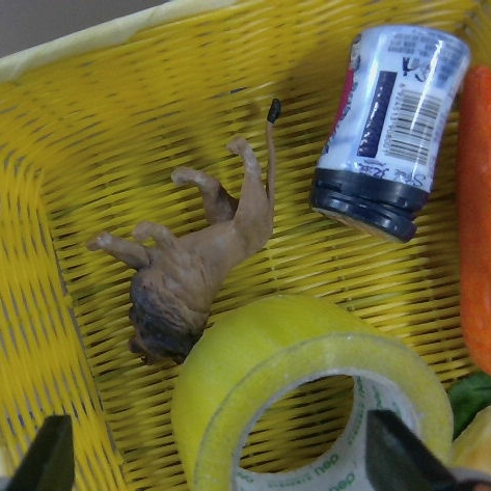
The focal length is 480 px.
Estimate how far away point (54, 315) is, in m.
0.24
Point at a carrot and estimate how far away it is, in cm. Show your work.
Position in the image: (484, 129)
Opposite edges: (483, 66), (483, 371)
Apparent size = 371 - 66 = 305 px
True size ≈ 13.9 cm
Distance = focal length × true size / apparent size = 480 × 13.9 / 305 = 21.9 cm
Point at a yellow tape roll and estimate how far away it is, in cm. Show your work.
Position in the image: (276, 345)
Opposite edges: (173, 397), (446, 397)
Apparent size = 446 - 173 = 273 px
True size ≈ 11.3 cm
Distance = focal length × true size / apparent size = 480 × 11.3 / 273 = 19.9 cm
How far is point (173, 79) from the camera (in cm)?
21.9
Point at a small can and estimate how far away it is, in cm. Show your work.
Position in the image: (405, 73)
Opposite edges: (358, 226), (418, 26)
Apparent size = √((418 - 358)² + (226 - 26)²) = 209 px
True size ≈ 8.2 cm
Distance = focal length × true size / apparent size = 480 × 8.2 / 209 = 18.8 cm
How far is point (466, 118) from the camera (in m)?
0.22
